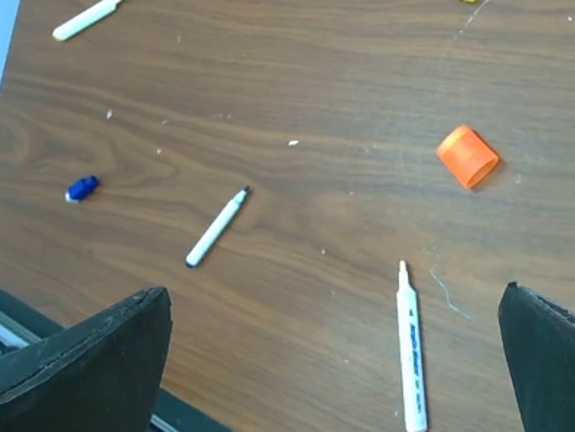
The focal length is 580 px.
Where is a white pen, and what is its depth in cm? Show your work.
Position in the image: (217, 227)
Edges: (187, 267), (249, 186)
Apparent span = √((249 - 187)² + (267 - 186)²) = 102 px
True span ≈ 8.7 cm
Depth = focal length × true span / apparent span = 580 × 8.7 / 102 = 49.5 cm
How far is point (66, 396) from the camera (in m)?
0.093
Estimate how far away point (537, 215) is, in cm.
34.1
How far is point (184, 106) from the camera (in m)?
0.510
